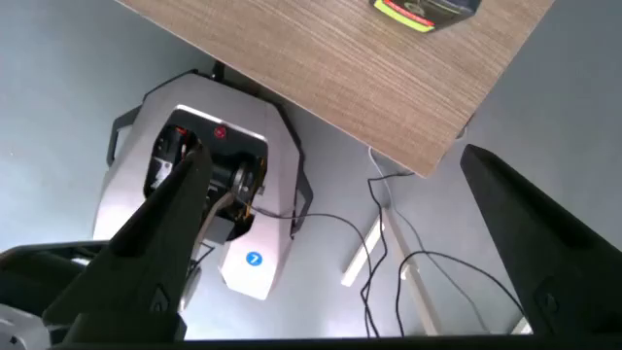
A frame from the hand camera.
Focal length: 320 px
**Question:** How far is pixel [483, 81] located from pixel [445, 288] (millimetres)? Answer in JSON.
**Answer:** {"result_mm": 979}

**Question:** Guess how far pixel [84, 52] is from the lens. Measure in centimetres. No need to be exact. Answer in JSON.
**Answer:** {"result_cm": 95}

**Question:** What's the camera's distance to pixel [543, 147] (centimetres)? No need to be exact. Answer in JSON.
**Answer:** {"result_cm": 103}

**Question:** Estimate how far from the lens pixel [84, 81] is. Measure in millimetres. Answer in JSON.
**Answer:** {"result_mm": 966}

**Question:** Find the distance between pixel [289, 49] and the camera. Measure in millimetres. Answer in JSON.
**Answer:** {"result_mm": 300}

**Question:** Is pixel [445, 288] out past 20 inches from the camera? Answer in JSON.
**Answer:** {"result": true}

